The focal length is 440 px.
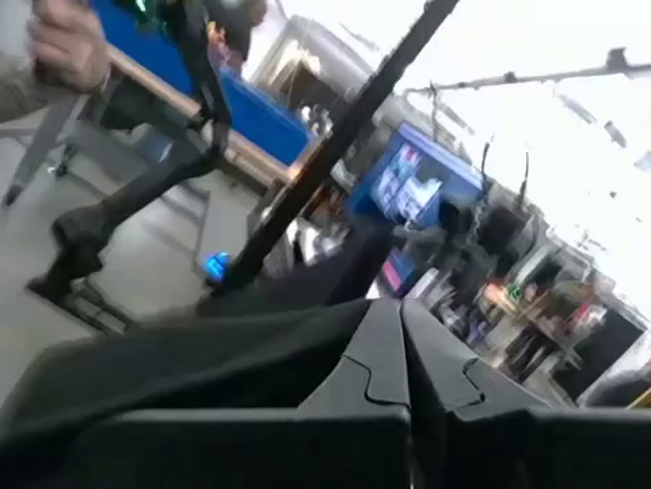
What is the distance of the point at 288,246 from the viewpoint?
59.03 inches

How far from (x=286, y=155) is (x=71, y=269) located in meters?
1.652

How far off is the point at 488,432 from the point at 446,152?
4.600 ft

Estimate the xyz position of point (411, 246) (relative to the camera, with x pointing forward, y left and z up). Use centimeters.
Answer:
(63.3, -12.7, -0.3)

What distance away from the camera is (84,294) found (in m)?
0.852

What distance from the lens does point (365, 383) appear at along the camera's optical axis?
64mm

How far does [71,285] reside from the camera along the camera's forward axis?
0.824 metres

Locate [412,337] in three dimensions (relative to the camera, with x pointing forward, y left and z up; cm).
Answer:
(8.3, -1.7, -1.8)

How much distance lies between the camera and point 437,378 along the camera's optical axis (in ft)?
0.222

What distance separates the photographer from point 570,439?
0.110 ft

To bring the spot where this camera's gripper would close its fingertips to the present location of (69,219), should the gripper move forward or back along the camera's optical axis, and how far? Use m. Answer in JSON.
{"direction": "forward", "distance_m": 0.716}

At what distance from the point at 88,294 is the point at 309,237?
0.768 meters

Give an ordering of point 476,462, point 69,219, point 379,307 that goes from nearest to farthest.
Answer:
point 476,462, point 379,307, point 69,219

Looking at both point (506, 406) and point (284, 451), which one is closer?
point (284, 451)

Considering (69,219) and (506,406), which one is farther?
(69,219)

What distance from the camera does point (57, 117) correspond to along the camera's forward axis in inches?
90.98

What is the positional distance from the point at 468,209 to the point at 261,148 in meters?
1.834

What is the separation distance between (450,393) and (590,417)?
0.031m

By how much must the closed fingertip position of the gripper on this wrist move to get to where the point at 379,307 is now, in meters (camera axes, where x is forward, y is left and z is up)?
(-0.011, 0.006, 0.005)

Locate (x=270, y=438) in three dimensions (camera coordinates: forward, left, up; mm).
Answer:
(34, 4, -15)

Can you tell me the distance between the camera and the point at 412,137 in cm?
153.8

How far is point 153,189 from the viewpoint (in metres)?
0.862

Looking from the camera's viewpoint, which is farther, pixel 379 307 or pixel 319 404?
pixel 379 307

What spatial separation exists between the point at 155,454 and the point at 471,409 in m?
0.040

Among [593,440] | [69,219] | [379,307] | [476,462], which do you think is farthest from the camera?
[69,219]

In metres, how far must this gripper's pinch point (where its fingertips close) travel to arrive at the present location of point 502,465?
0.063
